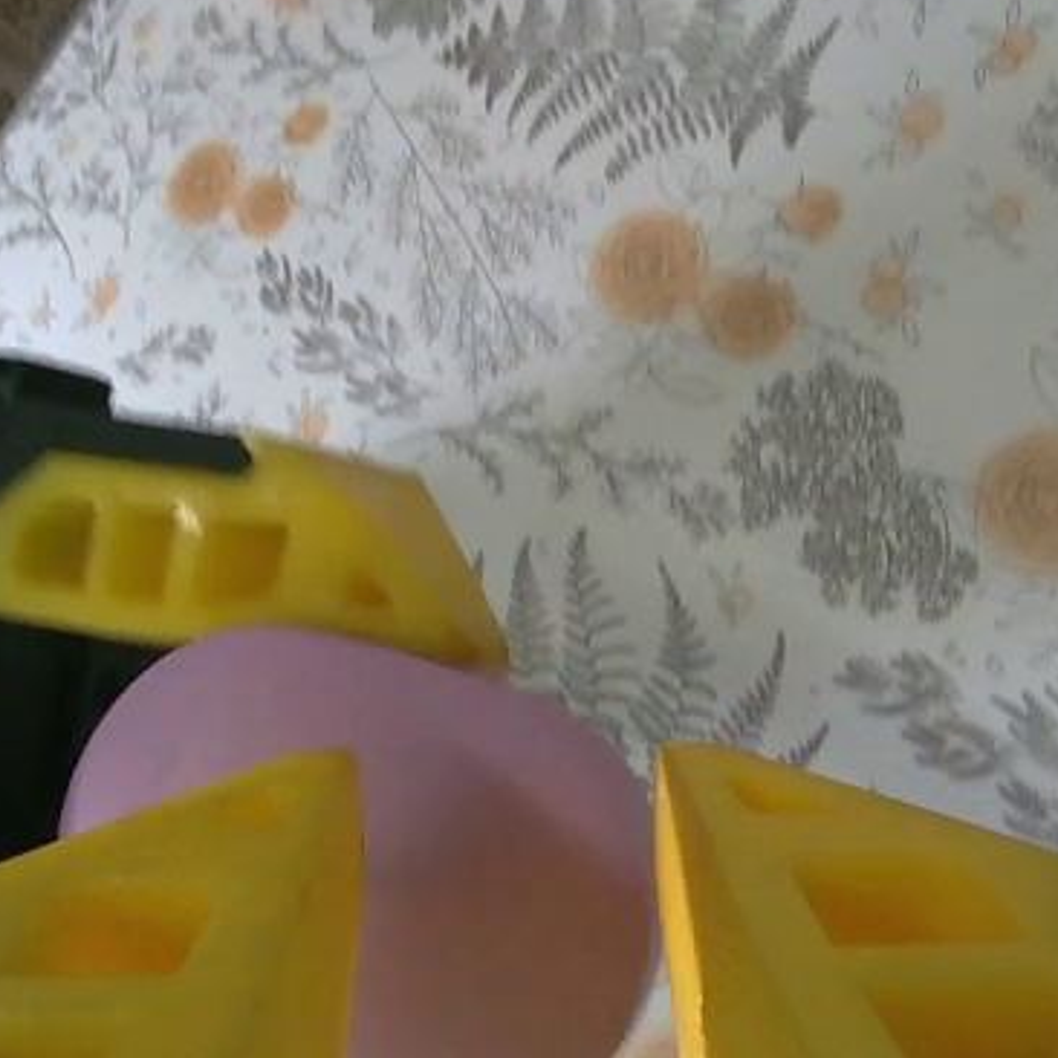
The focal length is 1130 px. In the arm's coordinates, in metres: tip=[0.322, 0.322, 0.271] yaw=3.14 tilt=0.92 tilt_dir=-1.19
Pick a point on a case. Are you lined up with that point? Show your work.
Case: pixel (426, 833)
Going straight down, the gripper lands at: (583, 802)
Error right in the image ≈ -0.013 m
Error up in the image ≈ -0.003 m
Image right, in the arm's axes = (cos(yaw), sin(yaw)) = (cos(3.14), sin(3.14)) = (-1.000, 0.002)
Image up, in the arm's axes = (-sin(yaw), cos(yaw)) = (-0.002, -1.000)
Move = error right * image right + error up * image up = -0.013 * (-1.000, 0.002) + (-0.003) * (-0.002, -1.000) = (0.013, 0.003) m
Goal = tip + move = (0.322, 0.322) + (0.013, 0.003) = (0.335, 0.325) m
Length of the move = sqrt(0.013^2 + 0.003^2) = 0.013 m
Lined up (within 0.02 m)? 0.013 < 0.02, so yes
